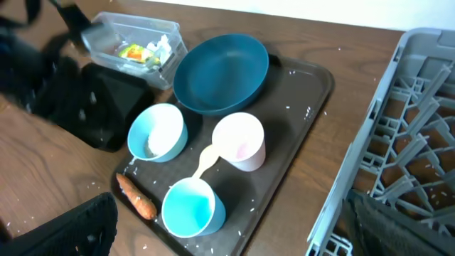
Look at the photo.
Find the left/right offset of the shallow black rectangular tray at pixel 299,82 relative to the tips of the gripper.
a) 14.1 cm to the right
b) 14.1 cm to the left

a)

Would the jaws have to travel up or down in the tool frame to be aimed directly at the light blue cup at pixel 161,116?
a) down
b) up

a)

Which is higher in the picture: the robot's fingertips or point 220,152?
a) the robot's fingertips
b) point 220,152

b)

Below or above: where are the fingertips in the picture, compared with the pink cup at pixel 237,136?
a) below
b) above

a)

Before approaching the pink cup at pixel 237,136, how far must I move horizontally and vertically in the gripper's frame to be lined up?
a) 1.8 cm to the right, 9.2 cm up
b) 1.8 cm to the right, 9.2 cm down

b)

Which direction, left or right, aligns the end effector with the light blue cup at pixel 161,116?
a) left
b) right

a)

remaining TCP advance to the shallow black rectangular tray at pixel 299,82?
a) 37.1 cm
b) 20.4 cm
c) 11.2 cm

a)

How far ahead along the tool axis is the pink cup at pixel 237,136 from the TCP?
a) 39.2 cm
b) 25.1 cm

b)

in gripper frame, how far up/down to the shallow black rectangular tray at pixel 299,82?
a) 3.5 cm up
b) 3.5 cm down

b)

